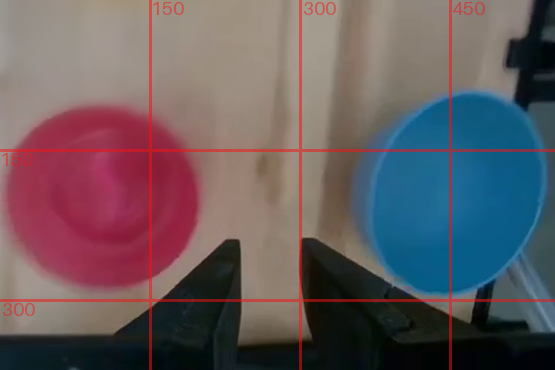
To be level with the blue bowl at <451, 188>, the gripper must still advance 9.2 inches.
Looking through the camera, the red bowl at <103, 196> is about 11.0 inches away.
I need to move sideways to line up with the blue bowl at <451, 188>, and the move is 7.4 inches to the right.
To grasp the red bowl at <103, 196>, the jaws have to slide left.
